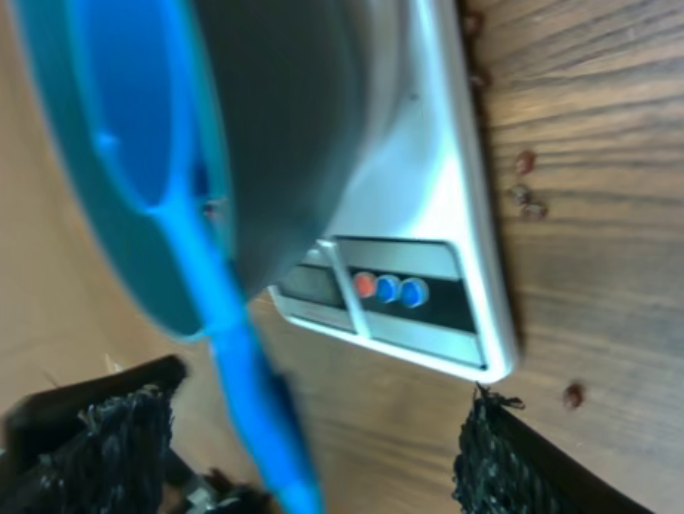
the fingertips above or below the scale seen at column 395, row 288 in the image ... below
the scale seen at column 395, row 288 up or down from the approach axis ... down
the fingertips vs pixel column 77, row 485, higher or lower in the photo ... higher
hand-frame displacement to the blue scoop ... 75mm left, then 70mm up, then 110mm forward
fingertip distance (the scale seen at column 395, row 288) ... 111mm
